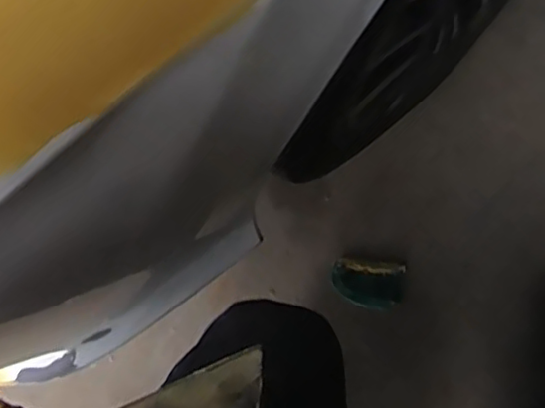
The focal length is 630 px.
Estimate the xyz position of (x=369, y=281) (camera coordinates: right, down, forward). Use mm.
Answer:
(137, 108, 875)

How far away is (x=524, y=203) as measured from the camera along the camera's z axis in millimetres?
901

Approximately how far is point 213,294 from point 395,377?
0.885ft

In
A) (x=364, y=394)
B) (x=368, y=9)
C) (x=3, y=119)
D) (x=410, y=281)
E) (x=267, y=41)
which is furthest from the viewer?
(x=410, y=281)

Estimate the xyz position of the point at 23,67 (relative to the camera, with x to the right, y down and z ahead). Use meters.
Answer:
(-0.087, -0.048, 0.232)

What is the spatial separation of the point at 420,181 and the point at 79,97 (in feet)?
2.36

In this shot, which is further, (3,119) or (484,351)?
(484,351)

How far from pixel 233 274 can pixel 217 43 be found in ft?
2.06

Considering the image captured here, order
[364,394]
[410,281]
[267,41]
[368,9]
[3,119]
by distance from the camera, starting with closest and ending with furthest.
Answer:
[3,119]
[267,41]
[368,9]
[364,394]
[410,281]

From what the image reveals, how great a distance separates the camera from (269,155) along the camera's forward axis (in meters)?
0.43

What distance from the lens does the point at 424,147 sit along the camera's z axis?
0.92m

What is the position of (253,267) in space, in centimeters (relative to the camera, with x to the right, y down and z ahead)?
(-2.6, 8.9, 88.4)

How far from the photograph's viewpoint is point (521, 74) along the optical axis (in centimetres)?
95.1

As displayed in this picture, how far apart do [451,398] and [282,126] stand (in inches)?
23.13

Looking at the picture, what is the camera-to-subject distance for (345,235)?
894 mm

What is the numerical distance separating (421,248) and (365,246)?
8.0cm

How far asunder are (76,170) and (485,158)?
0.75 metres

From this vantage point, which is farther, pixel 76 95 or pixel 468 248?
pixel 468 248

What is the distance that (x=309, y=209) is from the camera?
90.2 cm

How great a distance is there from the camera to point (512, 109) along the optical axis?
94.0 centimetres

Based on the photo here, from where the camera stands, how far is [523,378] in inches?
33.49

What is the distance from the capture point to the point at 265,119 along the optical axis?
0.37m

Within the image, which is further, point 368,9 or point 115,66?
point 368,9
